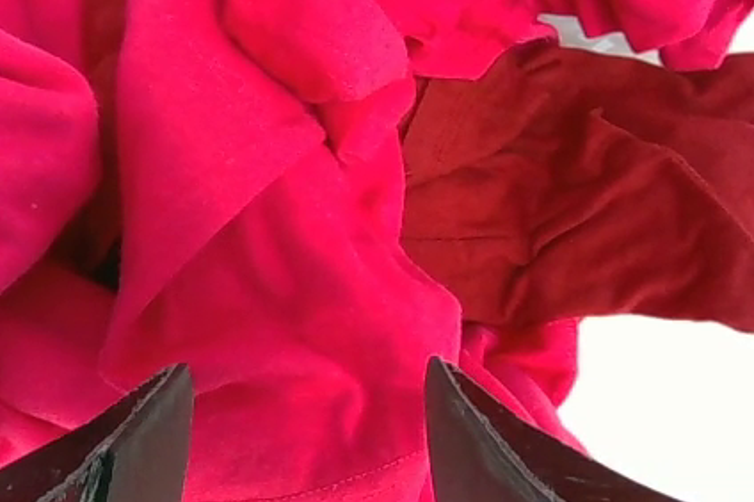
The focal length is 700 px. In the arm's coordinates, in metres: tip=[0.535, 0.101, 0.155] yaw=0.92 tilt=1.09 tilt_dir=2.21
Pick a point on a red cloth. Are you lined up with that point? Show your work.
Red cloth: at (584, 184)
Going straight down, the gripper lands at: (262, 383)
Gap right in the image ≈ 0.176 m
Gap up in the image ≈ 0.089 m
Image right, in the arm's axes = (cos(yaw), sin(yaw)) = (cos(0.92), sin(0.92)) = (0.606, 0.796)
Image up, in the arm's axes = (-sin(yaw), cos(yaw)) = (-0.796, 0.606)
Move = gap right × image right + gap up × image up = 0.176 × (0.606, 0.796) + 0.089 × (-0.796, 0.606) = (0.036, 0.194) m
Goal = tip + move = (0.535, 0.101) + (0.036, 0.194) = (0.571, 0.295) m
Length of the move = √(0.036² + 0.194²) = 0.197 m
Lined up (within 0.02 m)? 0.197 ≥ 0.02, so no
